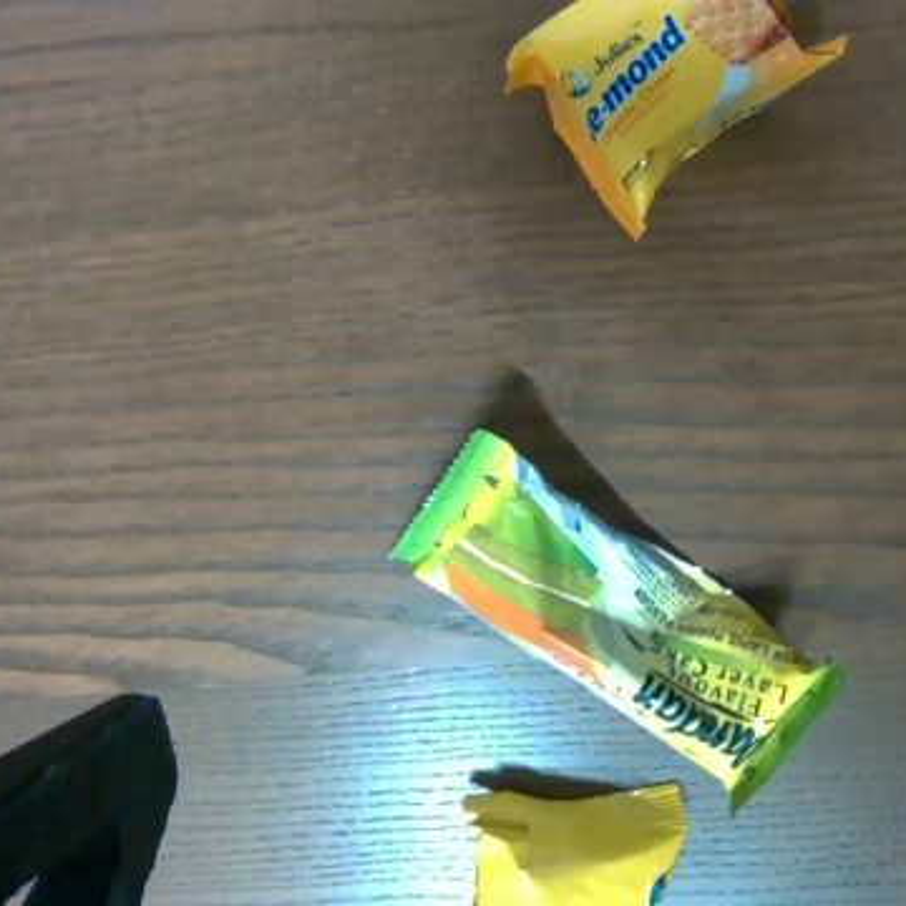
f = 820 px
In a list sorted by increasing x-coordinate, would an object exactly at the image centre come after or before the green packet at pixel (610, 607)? before
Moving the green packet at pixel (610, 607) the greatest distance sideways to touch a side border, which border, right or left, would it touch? left
